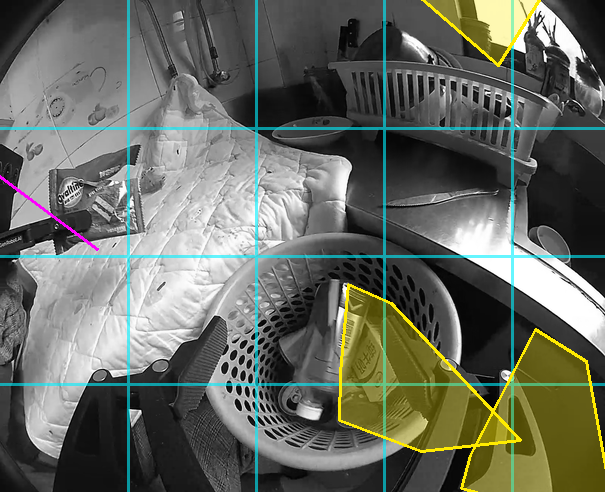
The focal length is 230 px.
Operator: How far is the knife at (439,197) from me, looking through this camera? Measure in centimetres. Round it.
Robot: 27 cm
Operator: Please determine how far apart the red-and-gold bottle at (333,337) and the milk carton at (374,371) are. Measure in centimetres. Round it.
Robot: 7 cm
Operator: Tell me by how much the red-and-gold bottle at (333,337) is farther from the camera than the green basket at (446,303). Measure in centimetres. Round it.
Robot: 6 cm
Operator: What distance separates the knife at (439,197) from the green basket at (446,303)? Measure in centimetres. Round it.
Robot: 15 cm
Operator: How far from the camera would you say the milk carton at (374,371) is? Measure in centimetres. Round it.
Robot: 25 cm
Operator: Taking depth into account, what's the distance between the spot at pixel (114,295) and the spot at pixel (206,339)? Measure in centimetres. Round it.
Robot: 27 cm
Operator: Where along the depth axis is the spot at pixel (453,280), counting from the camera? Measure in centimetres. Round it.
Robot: 23 cm
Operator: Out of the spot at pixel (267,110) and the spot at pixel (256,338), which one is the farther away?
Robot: the spot at pixel (267,110)
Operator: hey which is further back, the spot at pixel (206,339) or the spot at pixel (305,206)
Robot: the spot at pixel (305,206)
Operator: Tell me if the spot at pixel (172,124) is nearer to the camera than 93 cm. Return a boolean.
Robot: true
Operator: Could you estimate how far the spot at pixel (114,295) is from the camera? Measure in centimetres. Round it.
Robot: 24 cm
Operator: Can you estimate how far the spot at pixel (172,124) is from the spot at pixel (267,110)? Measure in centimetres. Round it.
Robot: 35 cm
